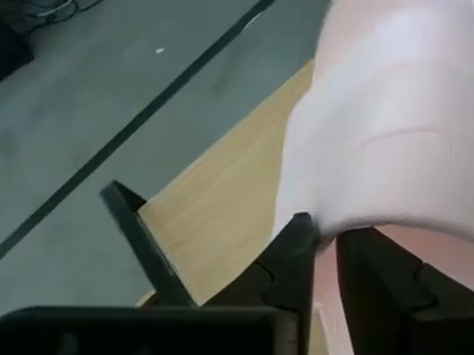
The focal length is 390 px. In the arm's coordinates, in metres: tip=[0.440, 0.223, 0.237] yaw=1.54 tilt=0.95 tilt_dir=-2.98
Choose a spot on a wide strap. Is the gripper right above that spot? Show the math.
Wide strap: pixel (421, 127)
Spot straight below the gripper: (352, 311)
Error right in the picture: about 0.032 m
Error up in the picture: about 0.027 m
Picture right, in the arm's axes = (cos(yaw), sin(yaw)) = (cos(1.54), sin(1.54)) = (0.031, 1.000)
Picture up, in the arm's axes = (-sin(yaw), cos(yaw)) = (-1.000, 0.031)
Move = error right * picture right + error up * picture up = 0.032 * (0.031, 1.000) + 0.027 * (-1.000, 0.031) = (-0.026, 0.033) m
Target = tip + move = (0.440, 0.223) + (-0.026, 0.033) = (0.414, 0.256) m
Length of the move = sqrt((-0.026)^2 + 0.033^2) = 0.042 m
Lined up (within 0.02 m)? 0.042 >= 0.02, so no
